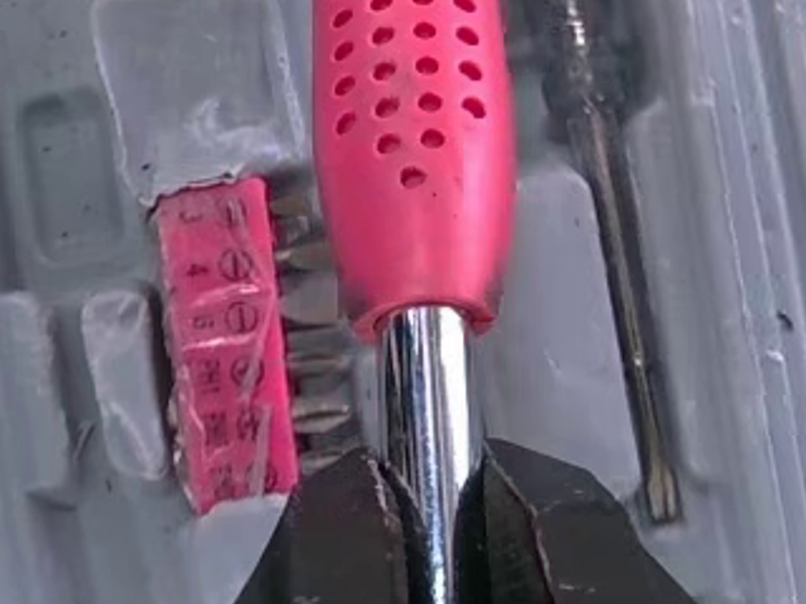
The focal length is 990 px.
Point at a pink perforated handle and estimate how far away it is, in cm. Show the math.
Pixel: (411, 81)
Edge pixels: (316, 65), (502, 55)
Apparent size = sqrt((502 - 316)^2 + (65 - 55)^2) = 186 px
Real size: about 2.0 cm
Depth = focal length * real size / apparent size = 990 * 2.0 / 186 = 10.6 cm
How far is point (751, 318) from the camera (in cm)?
13.5
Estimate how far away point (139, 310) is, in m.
0.15
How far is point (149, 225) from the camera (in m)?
0.15
